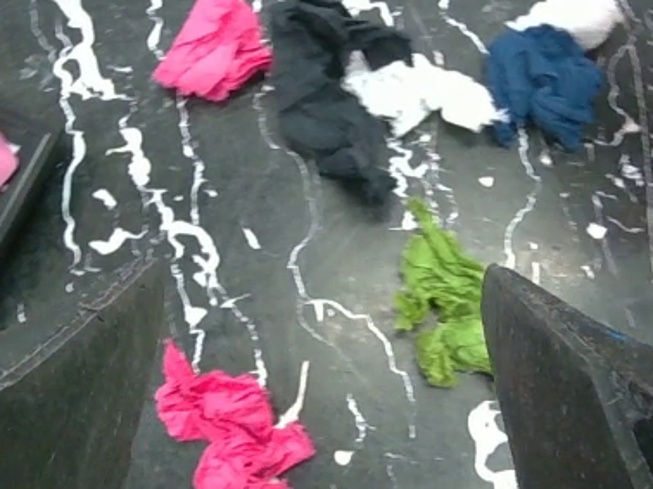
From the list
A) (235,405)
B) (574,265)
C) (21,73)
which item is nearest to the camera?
(235,405)

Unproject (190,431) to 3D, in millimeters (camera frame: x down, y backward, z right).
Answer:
(72, -267, -53)

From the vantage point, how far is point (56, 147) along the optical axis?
28.8 centimetres

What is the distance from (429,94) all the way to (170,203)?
121 mm

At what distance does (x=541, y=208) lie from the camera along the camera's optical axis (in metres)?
0.28

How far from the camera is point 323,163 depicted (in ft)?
0.93

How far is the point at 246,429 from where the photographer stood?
10.06 inches

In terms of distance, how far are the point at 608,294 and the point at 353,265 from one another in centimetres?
10.3

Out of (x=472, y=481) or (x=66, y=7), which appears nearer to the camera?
(x=472, y=481)

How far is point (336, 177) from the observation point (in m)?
0.29

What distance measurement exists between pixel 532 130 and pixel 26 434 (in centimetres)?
25.0

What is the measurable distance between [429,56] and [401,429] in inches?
6.33

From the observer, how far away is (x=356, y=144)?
263 mm

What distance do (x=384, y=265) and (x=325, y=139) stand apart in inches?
2.26

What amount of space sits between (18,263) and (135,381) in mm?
194

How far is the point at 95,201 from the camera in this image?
0.30 m

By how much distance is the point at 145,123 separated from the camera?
30.6 centimetres

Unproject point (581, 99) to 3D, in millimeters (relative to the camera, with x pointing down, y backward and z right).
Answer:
(-58, -265, 102)

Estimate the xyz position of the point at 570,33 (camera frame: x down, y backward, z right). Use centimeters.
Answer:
(-8.7, -27.4, 10.1)

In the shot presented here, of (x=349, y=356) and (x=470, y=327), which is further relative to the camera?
(x=349, y=356)

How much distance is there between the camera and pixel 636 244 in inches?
10.79

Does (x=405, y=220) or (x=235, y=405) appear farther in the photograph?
(x=405, y=220)

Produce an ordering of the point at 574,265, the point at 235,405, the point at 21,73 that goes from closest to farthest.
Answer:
the point at 235,405 → the point at 574,265 → the point at 21,73
